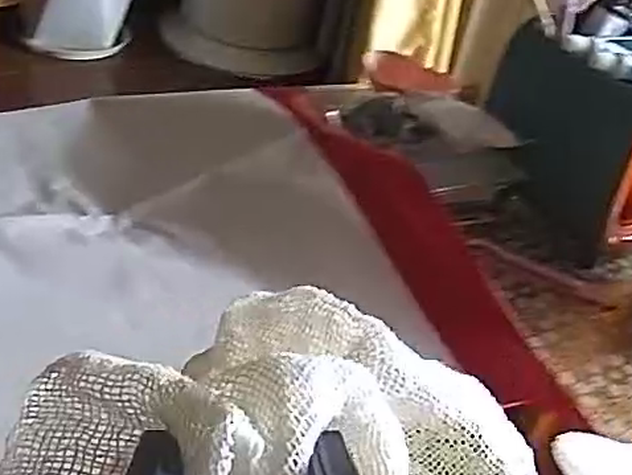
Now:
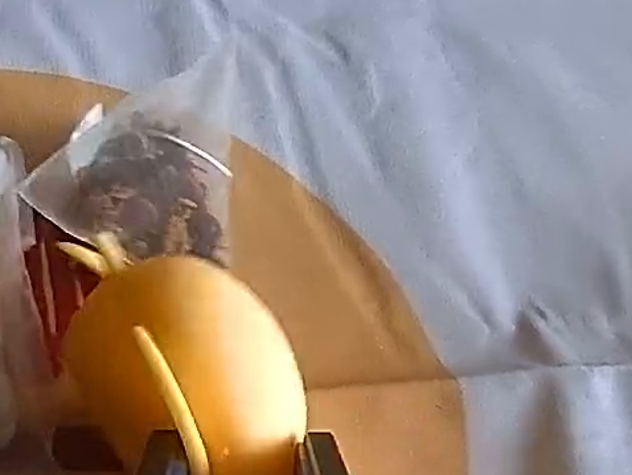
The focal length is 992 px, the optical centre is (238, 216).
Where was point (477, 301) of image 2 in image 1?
out of view
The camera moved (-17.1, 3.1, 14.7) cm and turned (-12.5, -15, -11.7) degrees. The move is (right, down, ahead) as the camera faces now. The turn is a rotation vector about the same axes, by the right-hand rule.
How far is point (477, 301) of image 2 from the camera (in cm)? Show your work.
Same point in image 1: out of view, so can't triangulate
Estimated depth ≈ 23.7 cm
